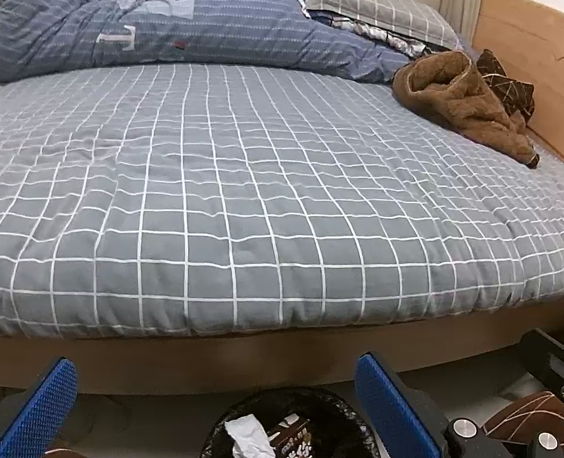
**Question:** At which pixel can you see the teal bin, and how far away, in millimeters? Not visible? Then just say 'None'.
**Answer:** None

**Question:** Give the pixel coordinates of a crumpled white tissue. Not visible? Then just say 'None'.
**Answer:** 254,450

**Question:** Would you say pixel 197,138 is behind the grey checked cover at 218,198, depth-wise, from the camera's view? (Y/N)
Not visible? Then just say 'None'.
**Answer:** Y

